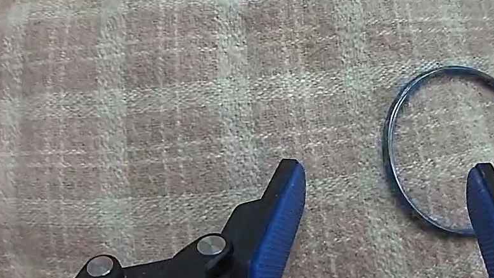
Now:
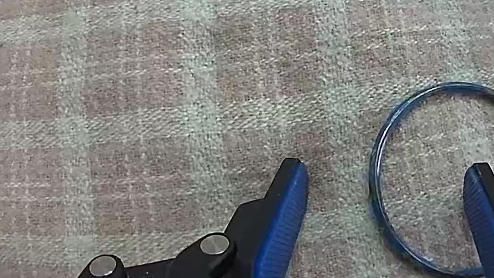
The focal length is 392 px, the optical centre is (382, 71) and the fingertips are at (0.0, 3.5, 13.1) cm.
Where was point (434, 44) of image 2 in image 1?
[436, 33]
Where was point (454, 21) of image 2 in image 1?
[453, 15]
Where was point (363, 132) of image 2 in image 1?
[377, 105]
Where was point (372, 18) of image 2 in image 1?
[384, 9]
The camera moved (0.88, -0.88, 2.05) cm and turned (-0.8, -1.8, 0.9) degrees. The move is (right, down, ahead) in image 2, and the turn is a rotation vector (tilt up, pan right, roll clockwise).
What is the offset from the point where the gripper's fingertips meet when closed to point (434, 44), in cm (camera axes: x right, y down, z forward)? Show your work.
Same point in image 1: (436, 33)
Lens distortion: small
With the camera's turn undone = (436, 33) rotated by (0.8, 1.8, -0.9) degrees = (448, 26)
Parallax in y = 26 - 44 = -18 px
Pixels from centre = 26 - 71 = -45 px
Depth = (focal length × move down - pixels from centre × move ahead) / parallax = (392 × (-0.88) - (-45) × 2.05) / (-18) = (-344.96 - (-92.25)) / (-18) = -252.71 / (-18) = 14.0 cm
Right of the camera = (x - centre x) × depth / focal length = (434 - 382) × 14.0 / 392 = 1.9 cm
Down from the camera = (y - centre y) × depth / focal length = (44 - 71) × 14.0 / 392 = -1.0 cm
Offset = (right, down, depth) - fingertips = (1.9, -1.0, 14.0) - (0.0, 3.5, 13.1) = (1.9, -4.5, 0.9) cm
Is that point where the fingertips would close? no
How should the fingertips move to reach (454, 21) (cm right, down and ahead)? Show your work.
Same point in image 1: (453, 15)
Lens distortion: too large to triangulate
Depth by eye ≈ 15.0 cm
Right of the camera = (x - centre x) × depth / focal length = (454 - 382) × 15.0 / 392 = 2.8 cm
Down from the camera = (y - centre y) × depth / focal length = (21 - 71) × 15.0 / 392 = -1.9 cm
Offset = (right, down, depth) - fingertips = (2.8, -1.9, 15.0) - (0.0, 3.5, 13.1) = (2.8, -5.4, 1.9) cm
Is that point where the fingertips would close? no
